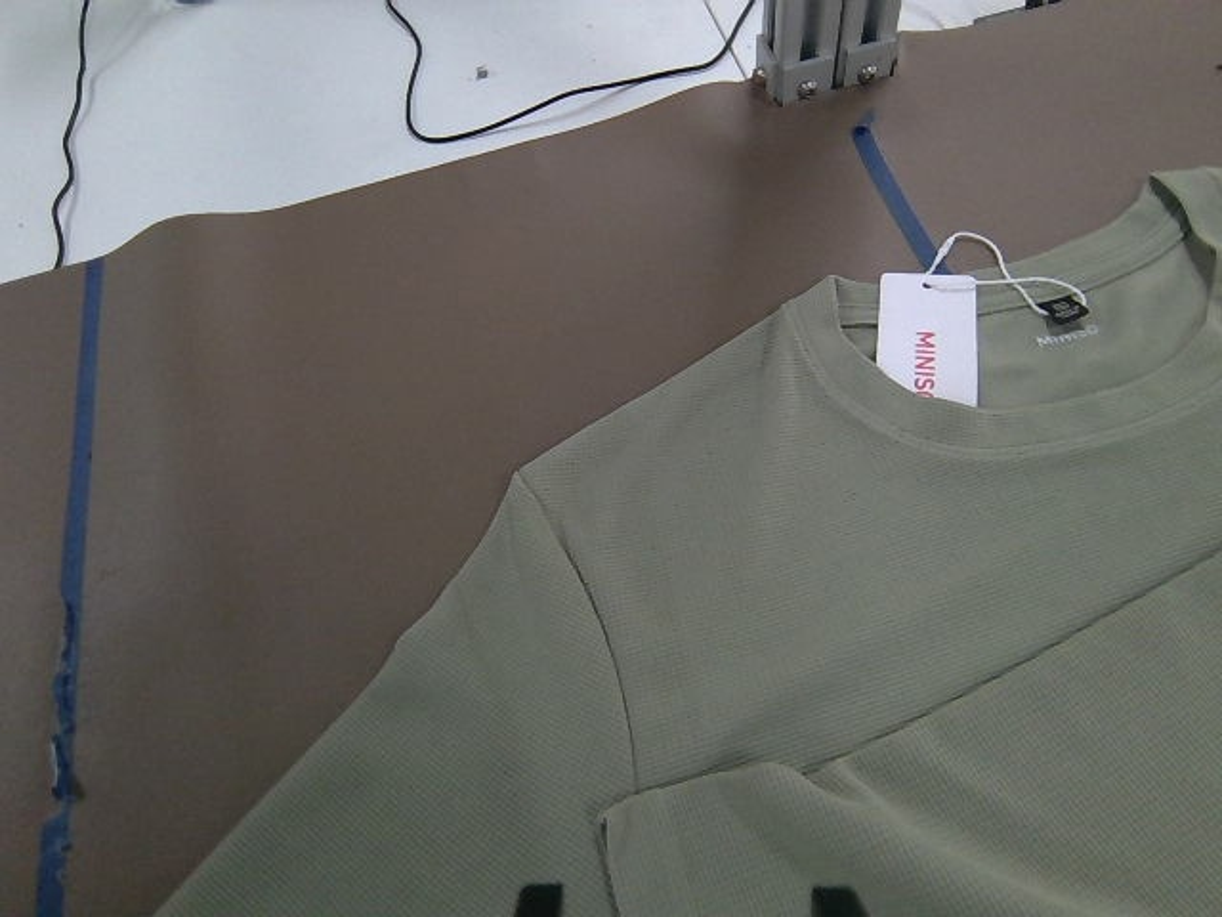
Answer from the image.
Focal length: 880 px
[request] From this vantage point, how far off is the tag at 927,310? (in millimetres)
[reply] 388
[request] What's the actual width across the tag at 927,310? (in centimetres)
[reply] 4.1
